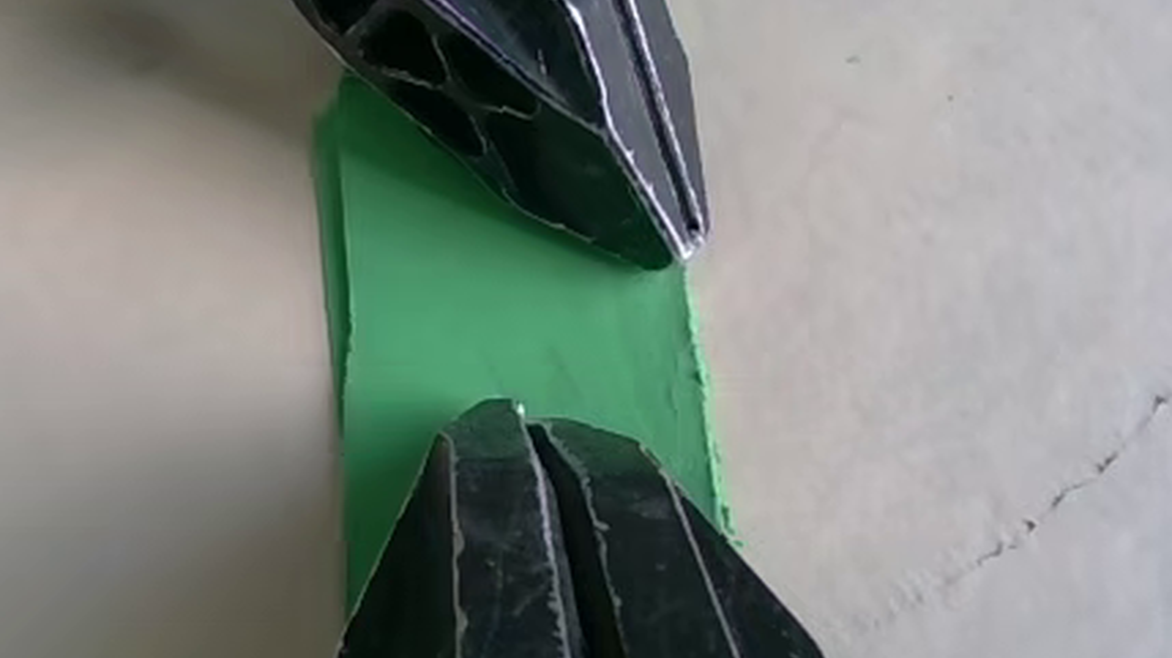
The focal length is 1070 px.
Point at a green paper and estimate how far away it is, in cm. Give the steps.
Pixel: (463, 307)
Endpoints: (335, 342), (692, 316)
Span in pixels = sqrt((692 - 335)**2 + (342 - 316)**2) = 358 px
True span ~ 3.7 cm
Depth = focal length * true span / span in pixels = 1070 * 3.7 / 358 = 11.1 cm
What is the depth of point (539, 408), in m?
0.11
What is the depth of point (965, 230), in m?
0.12
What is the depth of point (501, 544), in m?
0.07
